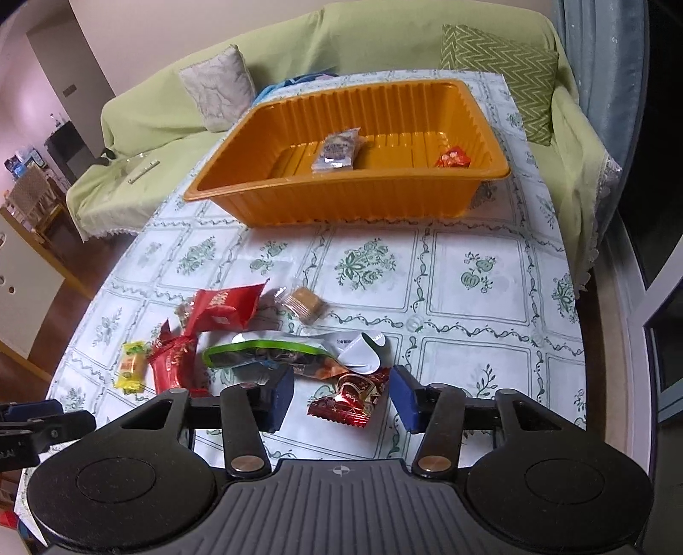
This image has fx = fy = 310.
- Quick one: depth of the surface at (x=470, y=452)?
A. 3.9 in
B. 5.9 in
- B.
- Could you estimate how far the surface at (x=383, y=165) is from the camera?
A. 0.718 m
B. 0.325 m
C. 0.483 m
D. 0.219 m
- B.
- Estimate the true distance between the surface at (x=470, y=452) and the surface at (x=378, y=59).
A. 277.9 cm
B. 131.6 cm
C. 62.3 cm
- B.
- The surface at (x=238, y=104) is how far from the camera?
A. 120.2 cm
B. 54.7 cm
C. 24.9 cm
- A.
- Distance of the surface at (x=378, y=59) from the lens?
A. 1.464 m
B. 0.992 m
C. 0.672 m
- B.
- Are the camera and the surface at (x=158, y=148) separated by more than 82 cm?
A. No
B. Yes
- B.
